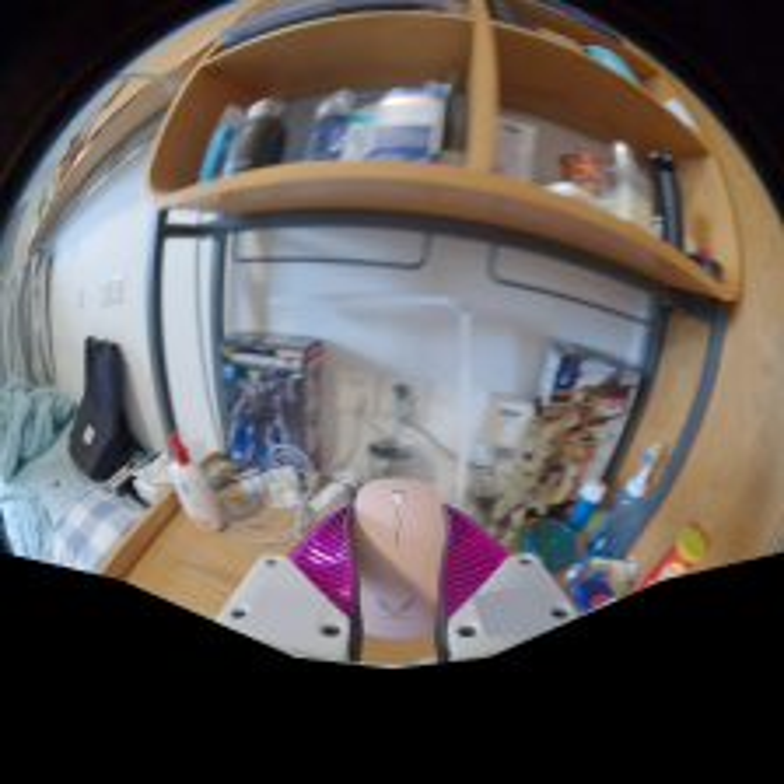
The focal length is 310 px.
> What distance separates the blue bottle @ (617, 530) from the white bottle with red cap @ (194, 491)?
779 millimeters
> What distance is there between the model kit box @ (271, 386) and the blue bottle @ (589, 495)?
653 millimeters
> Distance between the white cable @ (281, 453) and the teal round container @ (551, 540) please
577 millimeters
